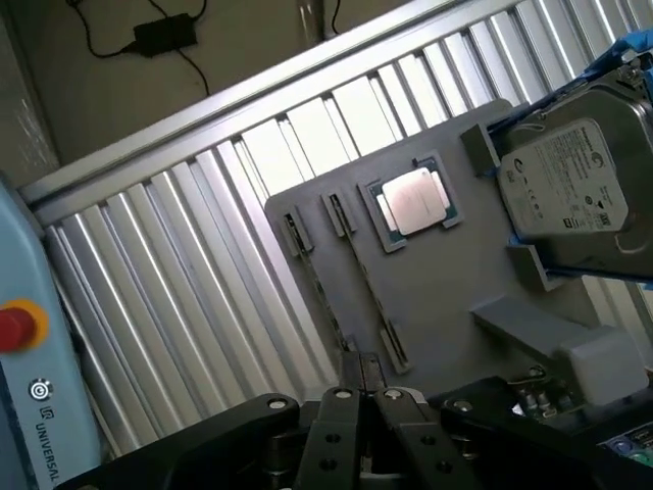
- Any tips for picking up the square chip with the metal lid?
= Grip it lightly by its edges and keep off the contacts underneath.
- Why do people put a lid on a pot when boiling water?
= The lid traps heat and steam, so the water boils sooner and uses less energy.
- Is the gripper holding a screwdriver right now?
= No, no screwdriver there.
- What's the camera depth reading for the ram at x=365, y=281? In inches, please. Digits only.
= 12.4
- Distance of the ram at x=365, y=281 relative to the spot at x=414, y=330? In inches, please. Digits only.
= 2.1
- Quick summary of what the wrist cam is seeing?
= A black gripper is over a grey fixture plate holding a processor chip, two thin upright sticks and a hard drive, on a ribbed metal table with a light blue teach pendant at the left.
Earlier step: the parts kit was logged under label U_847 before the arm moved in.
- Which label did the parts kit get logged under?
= U_847
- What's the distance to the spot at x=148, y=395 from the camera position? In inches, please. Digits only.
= 12.9
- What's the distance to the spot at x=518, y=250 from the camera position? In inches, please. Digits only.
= 11.5
